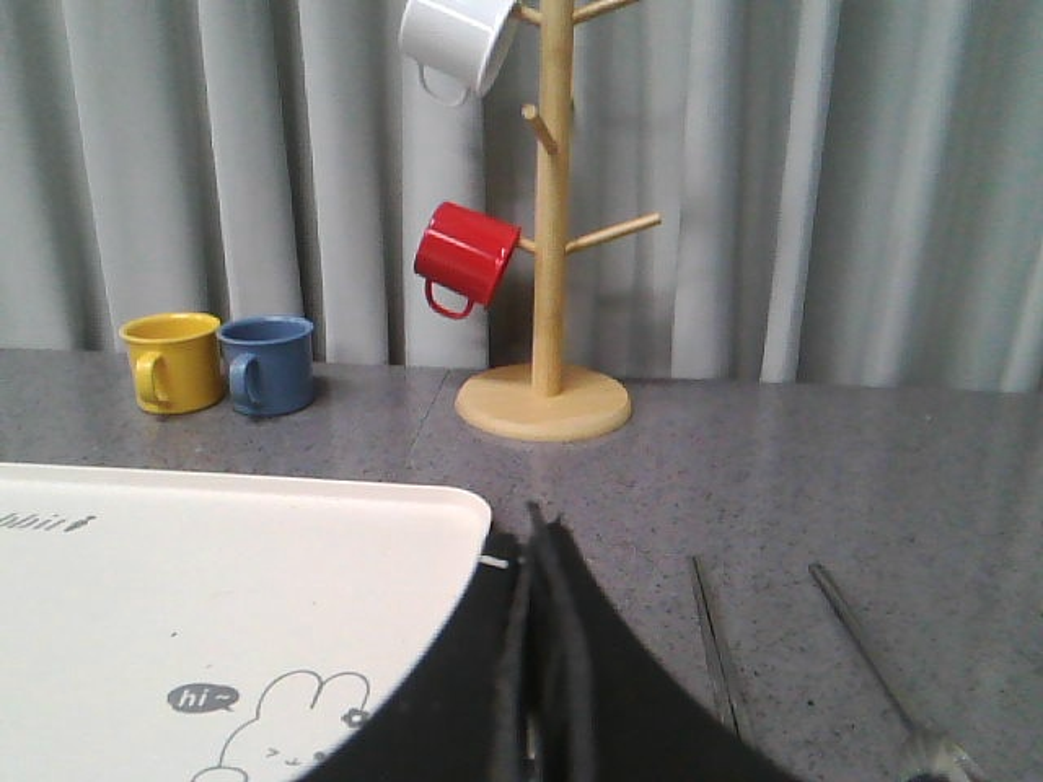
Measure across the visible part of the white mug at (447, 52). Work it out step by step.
Actual size ≈ 7.4 cm
Edge pixels: (401, 52), (506, 52)
Apparent size = 506 - 401 = 105 px
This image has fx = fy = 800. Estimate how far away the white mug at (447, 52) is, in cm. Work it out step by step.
Depth = focal length * actual size / apparent size = 800 * 7.4 / 105 = 56.4 cm
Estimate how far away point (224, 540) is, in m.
0.478
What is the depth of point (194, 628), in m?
0.403
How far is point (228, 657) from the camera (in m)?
0.384
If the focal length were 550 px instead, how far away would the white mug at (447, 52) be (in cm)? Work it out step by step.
Depth = focal length * actual size / apparent size = 550 * 7.4 / 105 = 38.8 cm
